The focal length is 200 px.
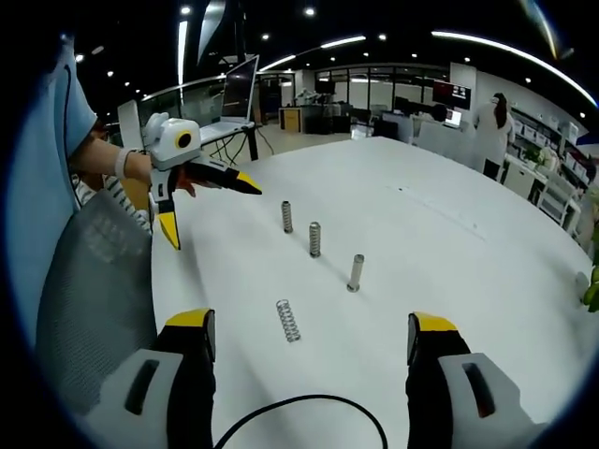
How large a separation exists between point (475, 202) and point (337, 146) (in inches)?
23.99

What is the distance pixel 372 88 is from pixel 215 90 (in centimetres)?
455.7

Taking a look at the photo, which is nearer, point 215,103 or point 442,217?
point 442,217

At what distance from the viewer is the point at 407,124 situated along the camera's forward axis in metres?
3.598

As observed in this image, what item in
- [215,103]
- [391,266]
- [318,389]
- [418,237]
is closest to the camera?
[318,389]

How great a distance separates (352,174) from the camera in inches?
21.83

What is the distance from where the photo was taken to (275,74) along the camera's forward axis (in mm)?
4552

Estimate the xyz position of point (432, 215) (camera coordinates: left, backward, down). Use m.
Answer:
(-0.277, -0.378, -0.029)

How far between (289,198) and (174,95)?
6388 millimetres

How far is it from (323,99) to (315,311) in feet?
18.237

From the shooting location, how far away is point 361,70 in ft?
14.118

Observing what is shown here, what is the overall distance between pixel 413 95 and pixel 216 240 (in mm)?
5948

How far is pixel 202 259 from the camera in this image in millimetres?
297

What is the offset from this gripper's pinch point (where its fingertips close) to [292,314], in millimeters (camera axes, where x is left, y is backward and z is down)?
(22, -90, 38)

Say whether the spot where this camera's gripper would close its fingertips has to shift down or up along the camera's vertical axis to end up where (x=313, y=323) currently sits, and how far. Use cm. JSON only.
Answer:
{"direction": "down", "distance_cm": 4.7}

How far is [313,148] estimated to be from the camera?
80.3 cm

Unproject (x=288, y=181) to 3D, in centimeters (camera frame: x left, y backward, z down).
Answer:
(5.1, -52.0, -12.6)

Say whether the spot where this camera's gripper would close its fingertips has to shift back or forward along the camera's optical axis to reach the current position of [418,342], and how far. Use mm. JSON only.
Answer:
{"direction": "back", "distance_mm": 52}

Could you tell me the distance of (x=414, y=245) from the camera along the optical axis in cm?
30.6

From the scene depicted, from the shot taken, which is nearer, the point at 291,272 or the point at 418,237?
the point at 291,272

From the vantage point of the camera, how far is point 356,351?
0.180 m

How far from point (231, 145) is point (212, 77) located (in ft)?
10.209

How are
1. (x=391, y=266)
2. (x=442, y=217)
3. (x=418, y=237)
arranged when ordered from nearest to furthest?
(x=391, y=266) < (x=418, y=237) < (x=442, y=217)

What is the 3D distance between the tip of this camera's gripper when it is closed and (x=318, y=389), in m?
0.099

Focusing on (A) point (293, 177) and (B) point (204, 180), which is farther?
(A) point (293, 177)

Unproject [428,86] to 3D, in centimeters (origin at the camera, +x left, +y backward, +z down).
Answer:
(-317.2, -349.1, -375.6)

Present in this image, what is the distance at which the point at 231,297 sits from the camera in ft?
0.786
